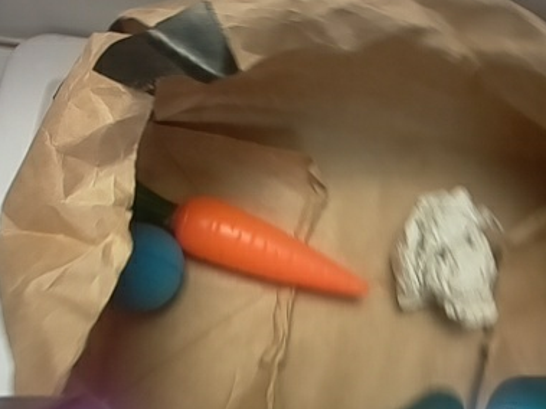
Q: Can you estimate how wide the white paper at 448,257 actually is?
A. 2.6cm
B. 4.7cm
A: B
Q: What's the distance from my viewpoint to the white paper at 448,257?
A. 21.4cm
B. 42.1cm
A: A
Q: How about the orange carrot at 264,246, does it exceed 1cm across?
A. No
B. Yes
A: B
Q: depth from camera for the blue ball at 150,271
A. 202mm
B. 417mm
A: A
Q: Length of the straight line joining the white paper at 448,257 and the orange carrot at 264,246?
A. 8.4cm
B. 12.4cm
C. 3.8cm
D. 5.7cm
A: A
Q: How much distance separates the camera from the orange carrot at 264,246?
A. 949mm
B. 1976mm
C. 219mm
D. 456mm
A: C
